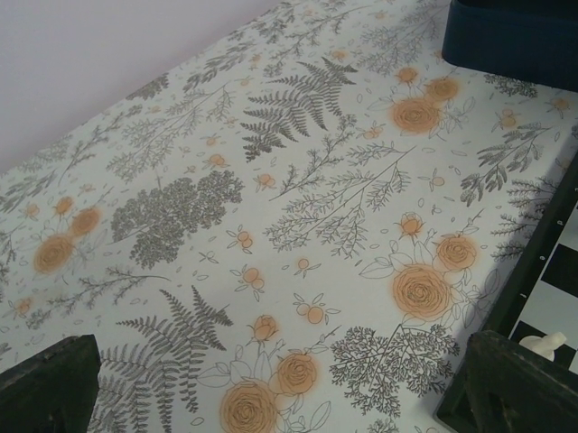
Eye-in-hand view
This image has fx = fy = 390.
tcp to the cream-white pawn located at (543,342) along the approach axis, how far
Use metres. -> About 0.098 metres.
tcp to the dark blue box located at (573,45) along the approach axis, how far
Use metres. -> About 0.271 metres.
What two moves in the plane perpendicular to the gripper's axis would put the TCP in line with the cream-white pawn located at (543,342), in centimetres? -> Aligning the claw with the cream-white pawn located at (543,342) in the gripper frame takes 15.0 centimetres to the right and 8.6 centimetres down.
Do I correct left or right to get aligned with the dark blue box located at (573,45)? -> Right, that's it.
